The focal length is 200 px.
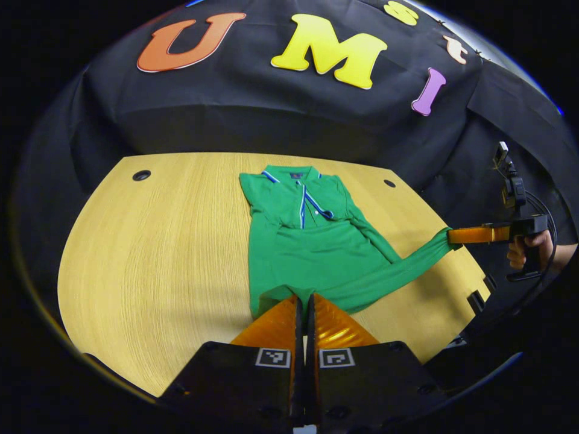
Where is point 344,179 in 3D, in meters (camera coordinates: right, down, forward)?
(0.173, -0.137, 0.582)

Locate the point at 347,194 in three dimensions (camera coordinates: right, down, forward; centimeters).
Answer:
(14.9, -6.6, 48.2)

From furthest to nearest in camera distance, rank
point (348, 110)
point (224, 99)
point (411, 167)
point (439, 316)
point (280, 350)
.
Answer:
1. point (411, 167)
2. point (348, 110)
3. point (224, 99)
4. point (439, 316)
5. point (280, 350)

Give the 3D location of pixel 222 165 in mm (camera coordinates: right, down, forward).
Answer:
(-192, -164, 504)

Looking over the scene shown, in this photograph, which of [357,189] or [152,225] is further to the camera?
[357,189]

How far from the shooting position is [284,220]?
0.362 meters

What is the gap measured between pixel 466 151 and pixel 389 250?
842mm

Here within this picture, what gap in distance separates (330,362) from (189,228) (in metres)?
0.330

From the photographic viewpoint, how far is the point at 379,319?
0.778 feet

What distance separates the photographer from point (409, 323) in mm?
230

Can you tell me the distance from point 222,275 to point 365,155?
0.694 meters

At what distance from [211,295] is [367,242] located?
0.307 m

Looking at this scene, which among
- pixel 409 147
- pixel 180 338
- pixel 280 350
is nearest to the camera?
pixel 280 350

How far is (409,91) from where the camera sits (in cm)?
46.4

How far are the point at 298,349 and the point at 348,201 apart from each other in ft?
1.409

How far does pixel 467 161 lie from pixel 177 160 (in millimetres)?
1206

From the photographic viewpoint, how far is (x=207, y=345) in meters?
0.064

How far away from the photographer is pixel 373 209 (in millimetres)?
481

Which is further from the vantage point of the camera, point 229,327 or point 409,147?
point 409,147

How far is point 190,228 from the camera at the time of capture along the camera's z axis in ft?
1.040

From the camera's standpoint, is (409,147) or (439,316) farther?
(409,147)

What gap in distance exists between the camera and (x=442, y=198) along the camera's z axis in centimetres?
75.6

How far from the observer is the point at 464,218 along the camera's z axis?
0.721m
